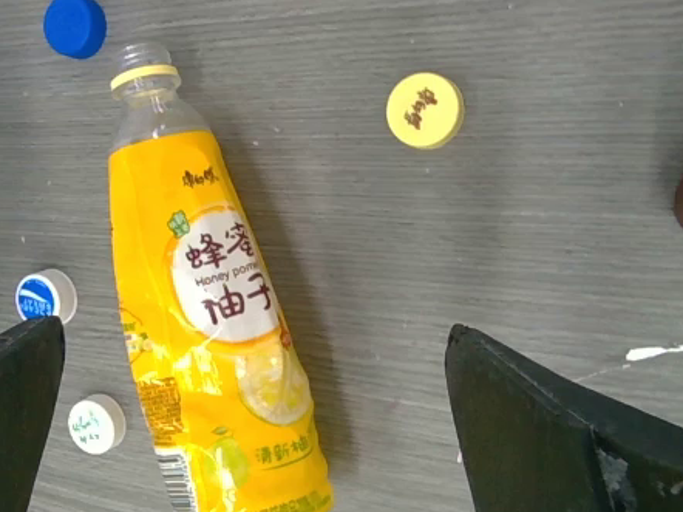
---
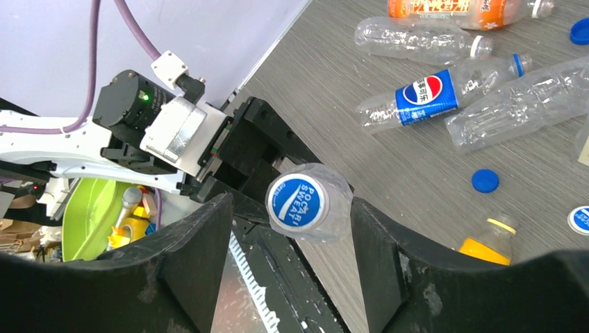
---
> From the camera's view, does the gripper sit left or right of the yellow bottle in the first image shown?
right
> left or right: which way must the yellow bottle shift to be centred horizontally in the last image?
left
